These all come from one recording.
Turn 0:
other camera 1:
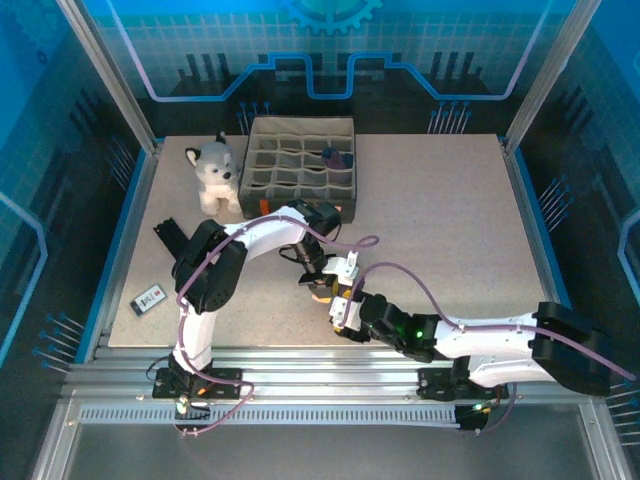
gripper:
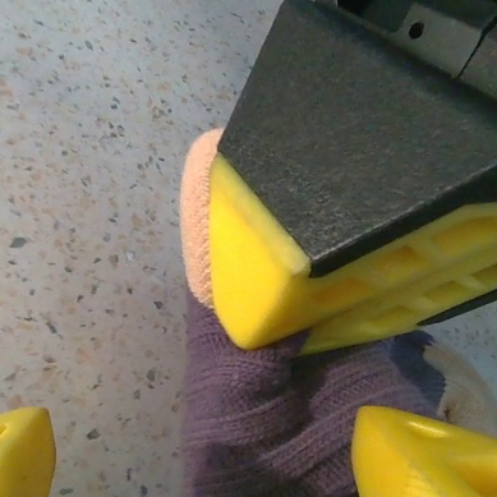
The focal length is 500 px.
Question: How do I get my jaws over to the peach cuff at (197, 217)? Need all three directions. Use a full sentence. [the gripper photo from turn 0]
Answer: For the jaws to reach the peach cuff at (197, 217), they need to travel 1mm left, 27mm up and 39mm forward.

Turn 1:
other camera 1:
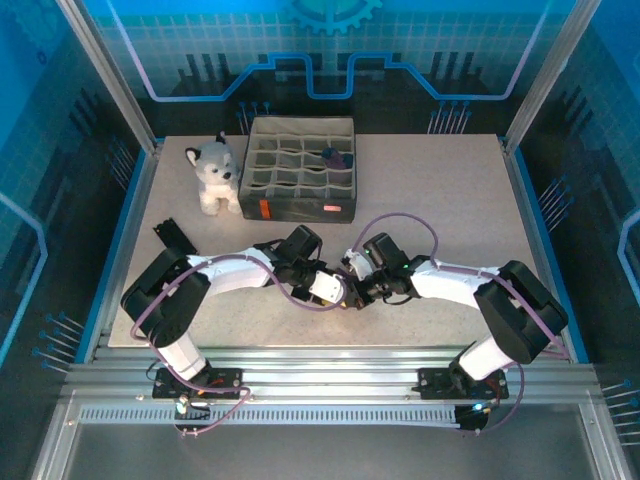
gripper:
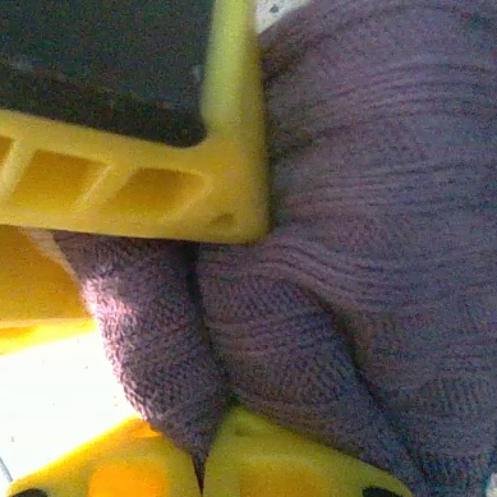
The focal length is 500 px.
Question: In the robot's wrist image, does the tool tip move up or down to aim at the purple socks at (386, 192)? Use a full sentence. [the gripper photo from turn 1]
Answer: In the wrist camera frame, the gripper points at the purple socks at (386, 192) by going up.

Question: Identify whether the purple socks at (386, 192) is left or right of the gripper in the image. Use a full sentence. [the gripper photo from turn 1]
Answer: To line up with the purple socks at (386, 192), the gripper must shift right.

